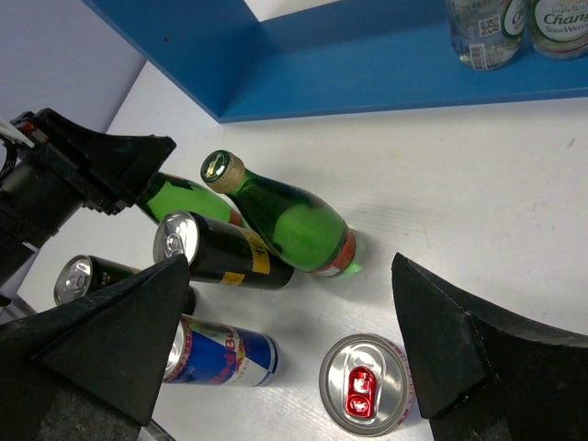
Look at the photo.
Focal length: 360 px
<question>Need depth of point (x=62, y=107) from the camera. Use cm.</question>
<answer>70.5 cm</answer>
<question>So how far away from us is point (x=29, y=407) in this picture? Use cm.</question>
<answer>6.6 cm</answer>
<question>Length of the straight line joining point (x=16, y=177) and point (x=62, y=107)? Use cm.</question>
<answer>53.7 cm</answer>
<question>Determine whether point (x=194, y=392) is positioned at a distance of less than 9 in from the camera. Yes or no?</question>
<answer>no</answer>
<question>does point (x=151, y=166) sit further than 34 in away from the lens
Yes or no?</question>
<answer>no</answer>
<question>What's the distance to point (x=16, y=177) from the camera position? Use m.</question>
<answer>0.271 m</answer>
